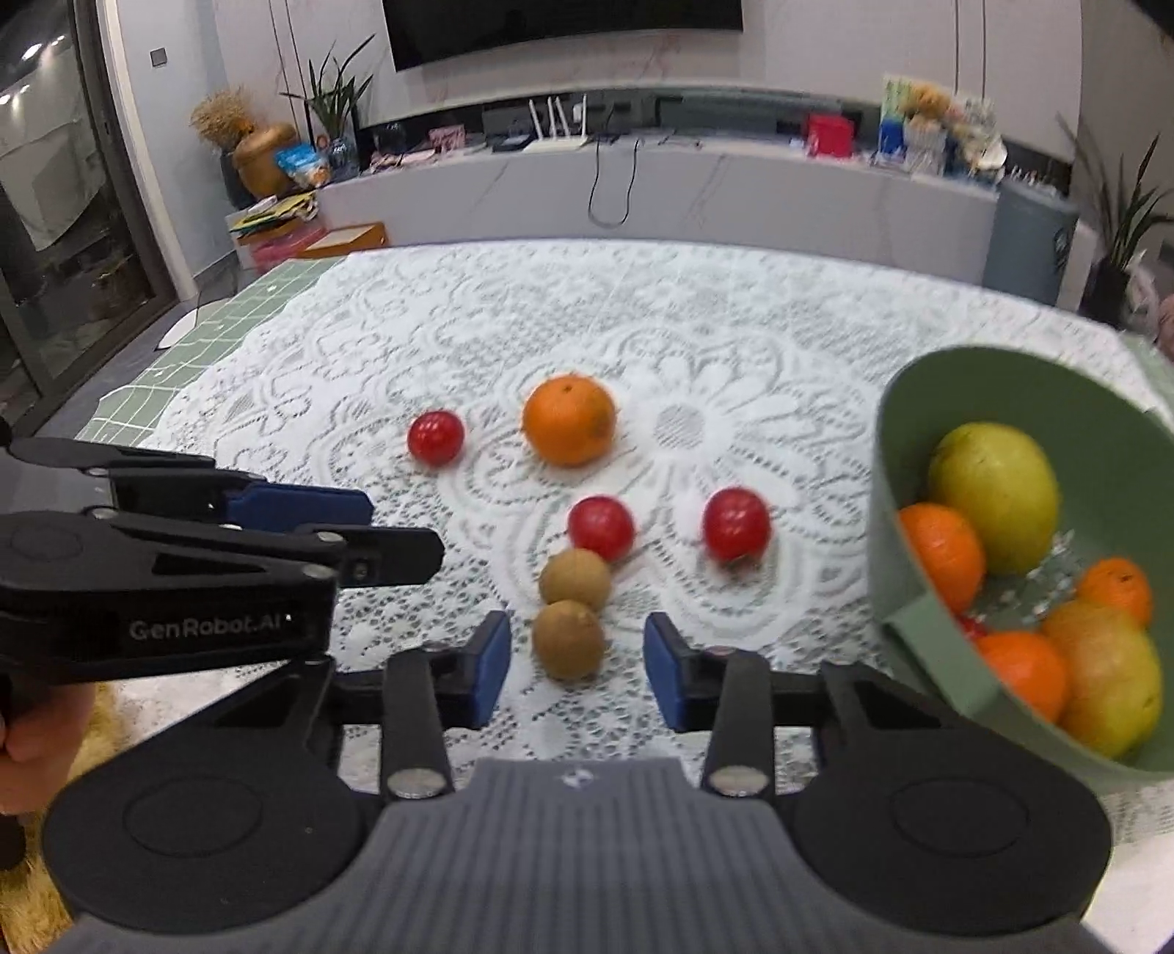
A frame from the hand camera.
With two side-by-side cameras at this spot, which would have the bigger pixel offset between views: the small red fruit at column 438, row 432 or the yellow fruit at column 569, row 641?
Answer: the yellow fruit
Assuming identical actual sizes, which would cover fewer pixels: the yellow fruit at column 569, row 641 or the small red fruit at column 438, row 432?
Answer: the small red fruit
